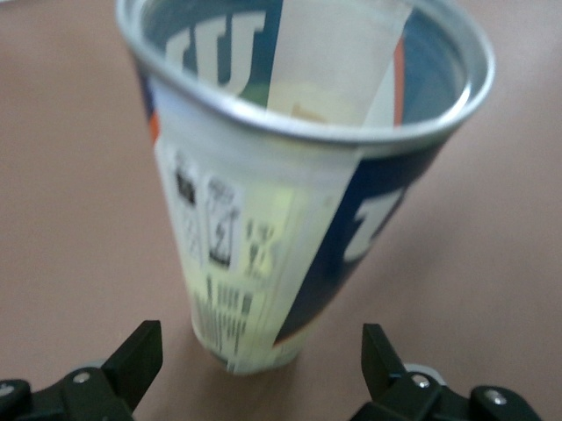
### What's the z-distance of the can located at column 281, row 202 from the camera?
[A] 4.4 centimetres
[B] 7.9 centimetres
[C] 2.5 centimetres
[B]

### In this picture, how far from the camera is pixel column 84, row 74?
[A] 36.4 centimetres
[B] 146.3 centimetres
[C] 293.1 centimetres
[D] 73.0 centimetres
[A]

### Which sits further from the lens, pixel column 367, row 275 or pixel column 225, row 307?
[A] pixel column 367, row 275
[B] pixel column 225, row 307
[A]

### For this image, determine the depth of pixel column 56, row 247.
[A] 11.6 centimetres
[B] 5.4 centimetres
[C] 24.8 centimetres
[D] 52.9 centimetres
[C]

